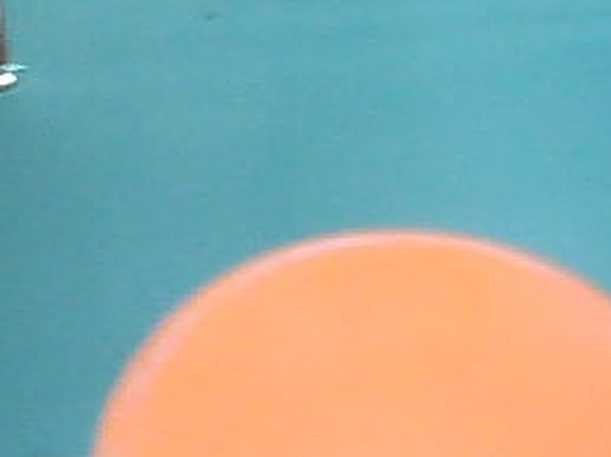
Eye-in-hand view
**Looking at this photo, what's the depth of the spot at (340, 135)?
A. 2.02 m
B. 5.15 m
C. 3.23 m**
A

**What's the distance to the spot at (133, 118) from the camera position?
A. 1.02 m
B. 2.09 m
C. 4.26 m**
B

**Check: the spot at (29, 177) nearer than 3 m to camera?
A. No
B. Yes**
B

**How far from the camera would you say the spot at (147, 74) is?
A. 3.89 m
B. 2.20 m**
B

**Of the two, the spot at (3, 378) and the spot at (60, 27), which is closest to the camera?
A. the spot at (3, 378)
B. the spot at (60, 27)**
A

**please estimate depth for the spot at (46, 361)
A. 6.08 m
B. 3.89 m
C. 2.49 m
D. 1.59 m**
D

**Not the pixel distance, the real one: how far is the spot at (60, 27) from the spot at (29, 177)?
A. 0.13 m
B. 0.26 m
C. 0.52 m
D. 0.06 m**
C

